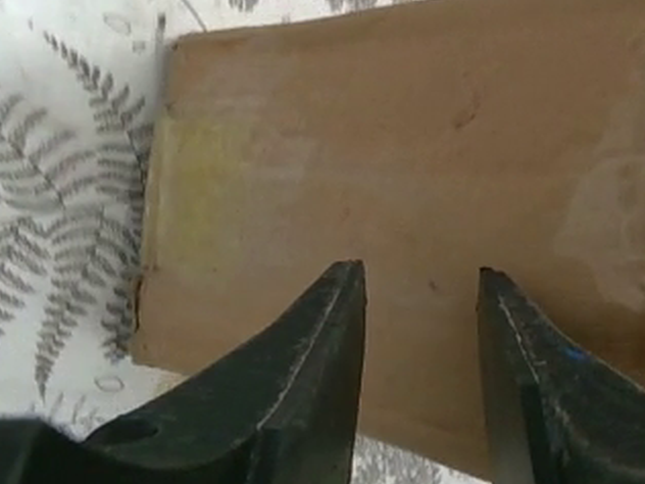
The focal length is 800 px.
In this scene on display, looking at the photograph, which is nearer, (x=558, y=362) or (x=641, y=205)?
(x=558, y=362)

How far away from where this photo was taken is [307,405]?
3.36 inches

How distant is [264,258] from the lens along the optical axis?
204mm

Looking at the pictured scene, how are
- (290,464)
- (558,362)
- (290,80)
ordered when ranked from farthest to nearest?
(290,80) → (558,362) → (290,464)

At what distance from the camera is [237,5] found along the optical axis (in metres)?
0.270

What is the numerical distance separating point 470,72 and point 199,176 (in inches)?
3.83

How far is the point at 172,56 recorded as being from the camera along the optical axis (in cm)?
24.6

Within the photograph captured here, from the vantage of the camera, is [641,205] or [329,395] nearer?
[329,395]

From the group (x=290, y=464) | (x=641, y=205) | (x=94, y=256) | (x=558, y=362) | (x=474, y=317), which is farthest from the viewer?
(x=94, y=256)

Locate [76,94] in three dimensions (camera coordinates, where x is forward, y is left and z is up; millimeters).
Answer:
(239, 70, 43)

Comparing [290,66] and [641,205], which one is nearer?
[641,205]

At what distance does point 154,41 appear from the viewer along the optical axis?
252mm

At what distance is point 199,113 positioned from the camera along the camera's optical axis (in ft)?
0.757

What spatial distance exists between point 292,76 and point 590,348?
10.3cm

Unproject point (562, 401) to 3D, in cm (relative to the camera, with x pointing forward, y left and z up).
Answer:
(8.3, -2.5, -1.7)

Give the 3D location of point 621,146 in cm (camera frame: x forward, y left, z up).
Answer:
(13.0, -5.1, 1.6)

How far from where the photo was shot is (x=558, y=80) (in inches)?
5.51

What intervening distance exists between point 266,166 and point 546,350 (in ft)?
0.391

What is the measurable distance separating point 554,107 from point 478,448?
2.59 inches

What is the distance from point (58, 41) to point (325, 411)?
173mm

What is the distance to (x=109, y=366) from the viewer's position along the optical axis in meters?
0.255

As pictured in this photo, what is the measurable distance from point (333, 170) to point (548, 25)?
63mm

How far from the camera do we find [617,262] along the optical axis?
0.130 meters
